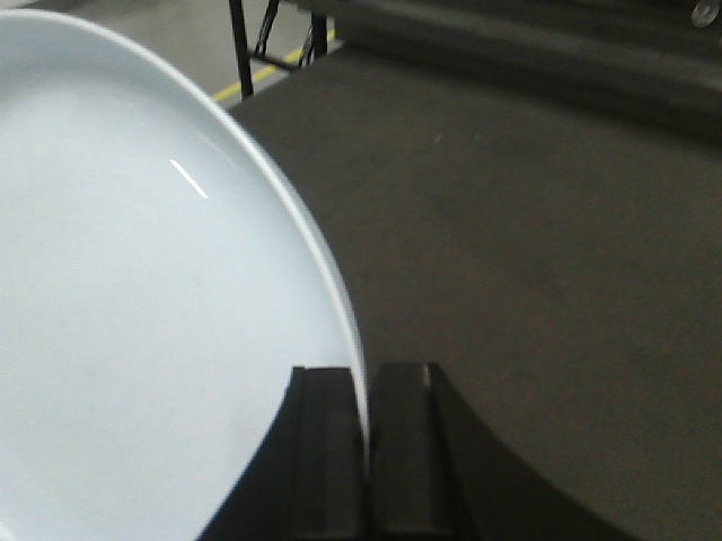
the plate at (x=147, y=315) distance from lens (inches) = 5.9
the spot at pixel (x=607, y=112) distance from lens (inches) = 32.5
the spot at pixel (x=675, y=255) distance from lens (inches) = 24.5
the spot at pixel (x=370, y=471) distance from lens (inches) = 3.5
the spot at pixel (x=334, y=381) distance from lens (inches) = 4.2
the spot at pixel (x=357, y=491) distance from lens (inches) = 3.3
